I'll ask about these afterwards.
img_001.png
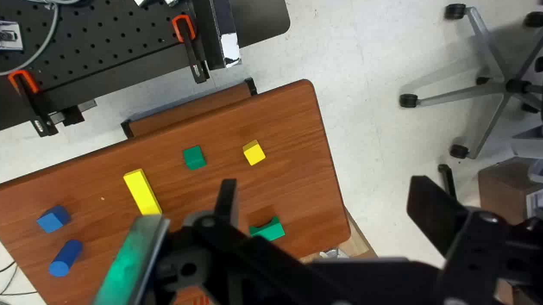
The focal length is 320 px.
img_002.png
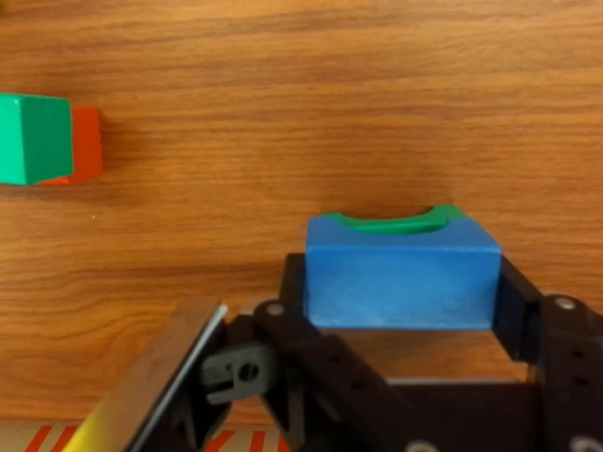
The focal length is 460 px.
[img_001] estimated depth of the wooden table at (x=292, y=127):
564 mm.
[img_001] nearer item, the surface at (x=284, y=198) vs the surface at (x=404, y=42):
The surface at (x=284, y=198).
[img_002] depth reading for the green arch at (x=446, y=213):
187 mm.
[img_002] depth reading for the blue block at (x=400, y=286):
149 mm.
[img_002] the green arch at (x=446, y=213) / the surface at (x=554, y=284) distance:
78 mm.
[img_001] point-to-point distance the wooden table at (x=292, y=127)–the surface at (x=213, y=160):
151 mm.
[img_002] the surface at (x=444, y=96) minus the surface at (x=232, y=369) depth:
87 mm.
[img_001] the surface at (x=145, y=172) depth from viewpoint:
544 mm.
